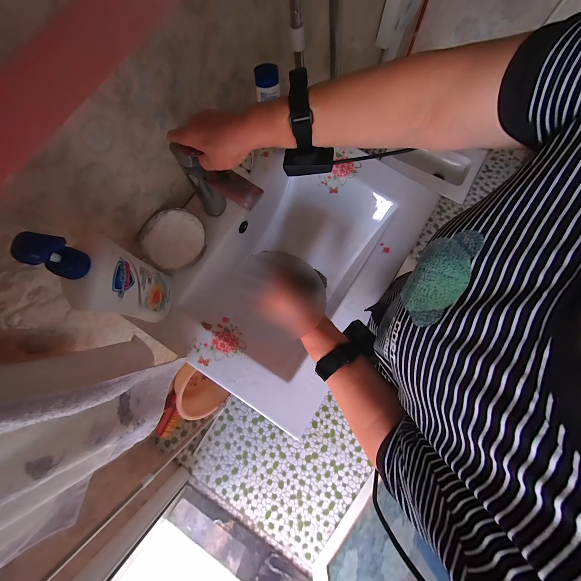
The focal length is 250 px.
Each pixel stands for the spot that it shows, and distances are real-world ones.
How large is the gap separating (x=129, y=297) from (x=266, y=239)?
374 millimetres

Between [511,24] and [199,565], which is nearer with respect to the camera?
[199,565]

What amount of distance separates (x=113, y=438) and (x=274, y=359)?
27.5cm

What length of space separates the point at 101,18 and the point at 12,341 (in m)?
0.45

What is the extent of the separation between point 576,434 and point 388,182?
55.1 cm

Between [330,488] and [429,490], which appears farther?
[330,488]

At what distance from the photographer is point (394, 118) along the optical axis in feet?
0.88

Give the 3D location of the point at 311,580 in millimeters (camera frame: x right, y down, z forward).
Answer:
(87, 1232, 1044)

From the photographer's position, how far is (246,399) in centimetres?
45.8

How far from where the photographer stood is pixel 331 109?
276mm

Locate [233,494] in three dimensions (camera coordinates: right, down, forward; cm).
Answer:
(-26.5, 95.2, 114.8)

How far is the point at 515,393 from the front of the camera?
14.4cm

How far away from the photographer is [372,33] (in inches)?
37.40

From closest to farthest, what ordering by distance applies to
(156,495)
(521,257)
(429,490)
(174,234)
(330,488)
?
(521,257), (429,490), (174,234), (156,495), (330,488)

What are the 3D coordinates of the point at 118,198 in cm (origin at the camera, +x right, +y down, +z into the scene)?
(-28.0, -15.0, 40.1)

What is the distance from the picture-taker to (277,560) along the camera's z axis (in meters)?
1.07

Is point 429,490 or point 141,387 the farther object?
point 141,387

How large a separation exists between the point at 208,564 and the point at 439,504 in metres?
1.67

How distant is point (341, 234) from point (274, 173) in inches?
8.83

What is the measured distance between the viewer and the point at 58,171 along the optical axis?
310 millimetres

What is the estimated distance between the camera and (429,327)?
0.678 ft

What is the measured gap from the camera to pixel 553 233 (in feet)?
0.52

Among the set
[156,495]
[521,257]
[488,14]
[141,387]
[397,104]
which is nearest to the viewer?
[521,257]
